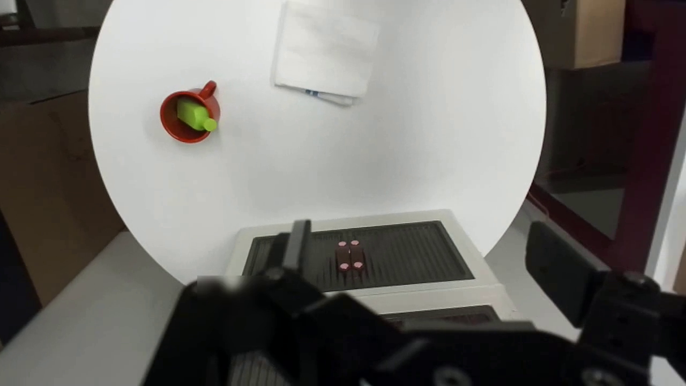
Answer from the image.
<question>Please report the distance between the lens and the spot at pixel (118, 66). Roughly is fine. Tell me briefly.</question>
<answer>Its depth is about 706 mm.</answer>
<question>Camera distance of the spot at pixel (76, 365)? Roughly is fine. Tell me briefly.</question>
<answer>Roughly 975 mm from the viewpoint.</answer>
<question>Give me the direct distance from the spot at pixel (579, 323) to the spot at pixel (435, 271). Roughly is fine. Tell me briefly.</question>
<answer>Straight line: 528 mm.</answer>
<question>Estimate the distance from the camera to the spot at pixel (479, 133). Roughly is fine. Tell me briefly.</question>
<answer>About 767 mm.</answer>
<question>I want to know how far the spot at pixel (174, 148) is from the camera. Roughly is fine. Tell me briefly.</question>
<answer>762 mm or so.</answer>
